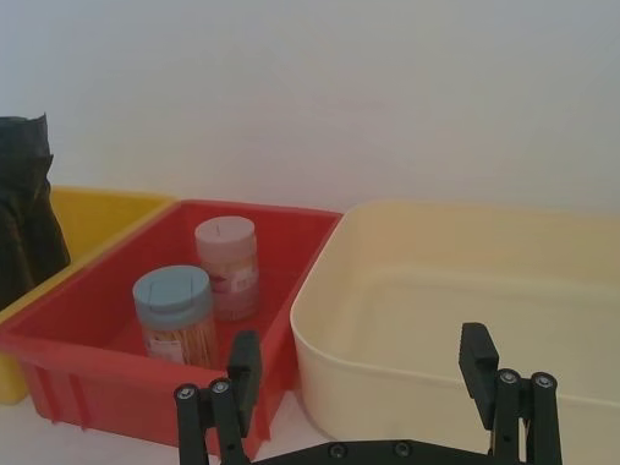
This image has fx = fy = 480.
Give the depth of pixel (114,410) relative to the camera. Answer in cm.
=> Approximately 30.5 cm.
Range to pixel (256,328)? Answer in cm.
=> I'd say 41.5 cm.
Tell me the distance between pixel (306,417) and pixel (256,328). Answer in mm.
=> Roughly 109 mm in a straight line.
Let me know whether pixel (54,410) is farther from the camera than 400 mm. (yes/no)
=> No.
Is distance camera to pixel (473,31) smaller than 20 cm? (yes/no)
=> No.
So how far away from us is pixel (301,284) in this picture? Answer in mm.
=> It's roughly 342 mm from the lens.
